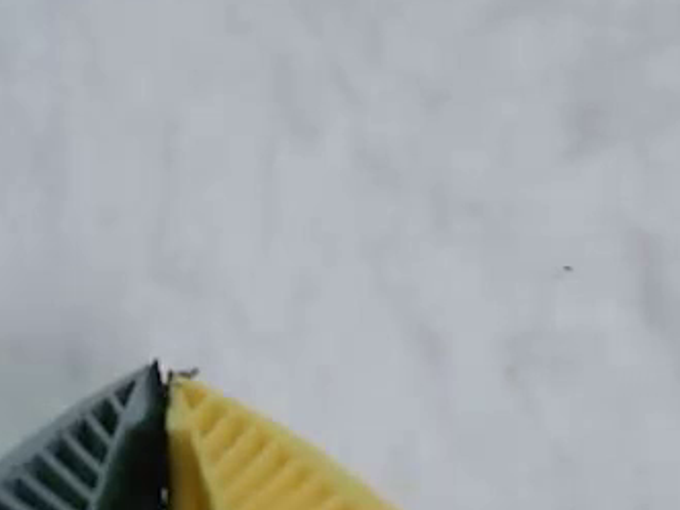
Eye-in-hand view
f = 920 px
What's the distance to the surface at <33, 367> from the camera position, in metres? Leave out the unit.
0.135
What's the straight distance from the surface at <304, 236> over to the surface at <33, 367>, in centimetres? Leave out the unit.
4.6
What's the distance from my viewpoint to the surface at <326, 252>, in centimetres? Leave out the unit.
14.3
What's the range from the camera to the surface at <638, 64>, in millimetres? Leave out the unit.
152
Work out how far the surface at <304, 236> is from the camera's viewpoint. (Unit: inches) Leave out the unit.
5.6
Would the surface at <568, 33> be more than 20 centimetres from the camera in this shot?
no
